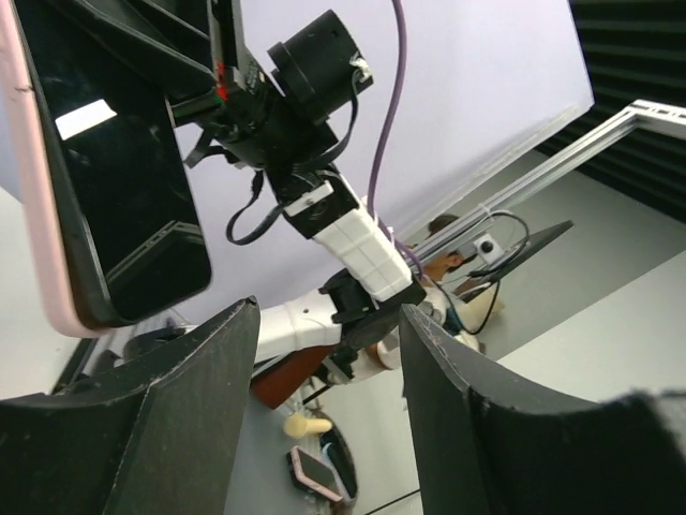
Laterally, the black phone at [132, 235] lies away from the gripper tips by 0.072 m to the left.
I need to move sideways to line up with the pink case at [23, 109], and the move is 0.093 m to the left.
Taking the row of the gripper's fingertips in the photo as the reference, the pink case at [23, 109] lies above it.
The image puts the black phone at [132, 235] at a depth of 0.154 m.
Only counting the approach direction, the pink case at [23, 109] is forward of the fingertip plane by 0.034 m.
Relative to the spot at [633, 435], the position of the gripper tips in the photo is higher.
